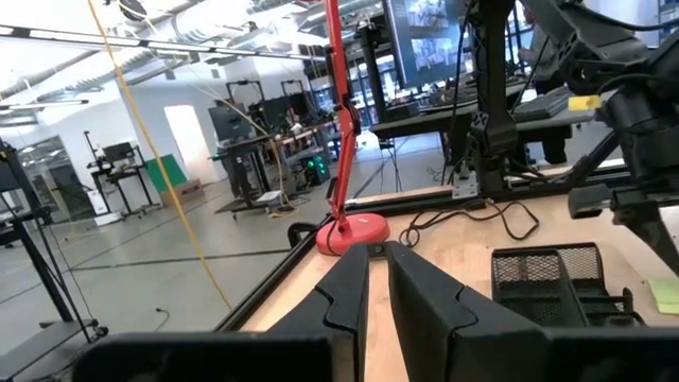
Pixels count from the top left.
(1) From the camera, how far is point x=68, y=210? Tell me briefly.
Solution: Roughly 5.29 metres from the viewpoint.
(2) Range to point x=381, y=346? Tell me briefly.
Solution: 0.38 metres or so.
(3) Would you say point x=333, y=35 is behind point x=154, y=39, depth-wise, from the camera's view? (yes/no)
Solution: no
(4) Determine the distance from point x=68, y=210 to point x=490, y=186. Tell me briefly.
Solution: roughly 6.48 metres
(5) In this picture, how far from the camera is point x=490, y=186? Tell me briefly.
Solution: Estimated at 0.69 metres.
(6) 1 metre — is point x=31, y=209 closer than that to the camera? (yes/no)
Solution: no
